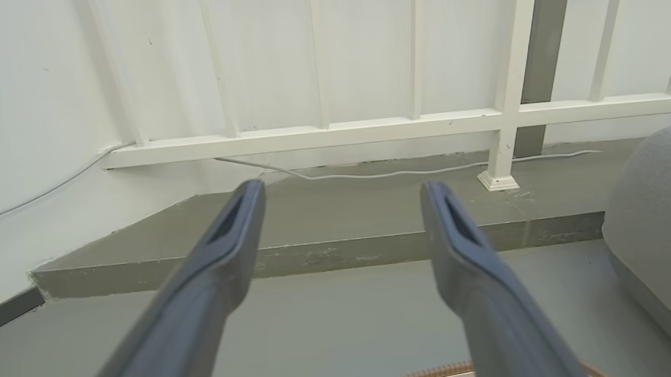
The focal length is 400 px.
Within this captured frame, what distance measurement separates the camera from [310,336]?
2.270 ft

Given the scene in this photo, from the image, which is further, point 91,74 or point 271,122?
point 271,122

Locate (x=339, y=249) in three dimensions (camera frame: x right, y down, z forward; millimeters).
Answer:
(7, 123, 806)

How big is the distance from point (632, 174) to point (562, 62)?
0.511 m

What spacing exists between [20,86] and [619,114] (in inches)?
47.35

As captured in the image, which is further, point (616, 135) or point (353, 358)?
point (616, 135)

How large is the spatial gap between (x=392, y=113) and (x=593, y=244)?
56.9 centimetres

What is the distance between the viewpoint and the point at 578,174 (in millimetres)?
955

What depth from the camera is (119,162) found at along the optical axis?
0.806 meters

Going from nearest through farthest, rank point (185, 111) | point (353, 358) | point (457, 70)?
point (353, 358)
point (185, 111)
point (457, 70)

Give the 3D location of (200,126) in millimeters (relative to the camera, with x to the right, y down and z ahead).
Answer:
(-335, -155, 954)

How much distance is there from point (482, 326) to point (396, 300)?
2.309 feet

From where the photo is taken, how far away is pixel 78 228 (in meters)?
0.812

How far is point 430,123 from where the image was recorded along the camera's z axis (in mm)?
831

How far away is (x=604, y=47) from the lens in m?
0.800

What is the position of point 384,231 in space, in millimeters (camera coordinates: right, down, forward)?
(100, 88, 818)

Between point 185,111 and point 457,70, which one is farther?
point 457,70

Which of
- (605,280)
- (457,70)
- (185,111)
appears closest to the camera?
(605,280)

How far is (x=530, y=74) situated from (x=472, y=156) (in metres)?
0.255

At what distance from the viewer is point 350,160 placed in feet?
3.694

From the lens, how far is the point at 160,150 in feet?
2.642

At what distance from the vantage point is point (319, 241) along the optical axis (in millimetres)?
803

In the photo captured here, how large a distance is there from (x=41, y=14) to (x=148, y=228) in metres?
0.468
